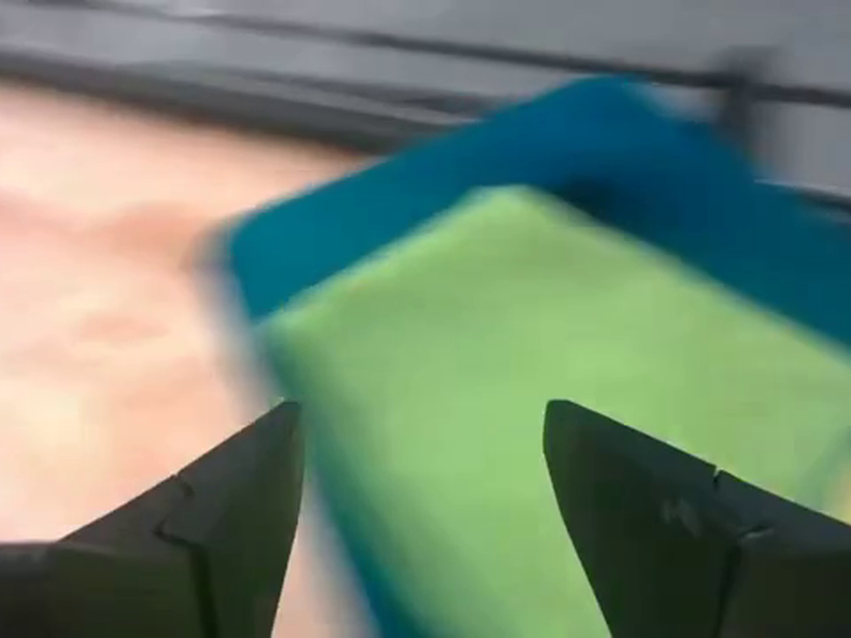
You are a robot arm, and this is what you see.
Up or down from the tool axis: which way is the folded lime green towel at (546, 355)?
down
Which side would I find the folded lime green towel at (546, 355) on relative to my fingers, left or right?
right
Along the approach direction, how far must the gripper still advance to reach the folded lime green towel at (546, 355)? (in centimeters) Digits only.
7.6
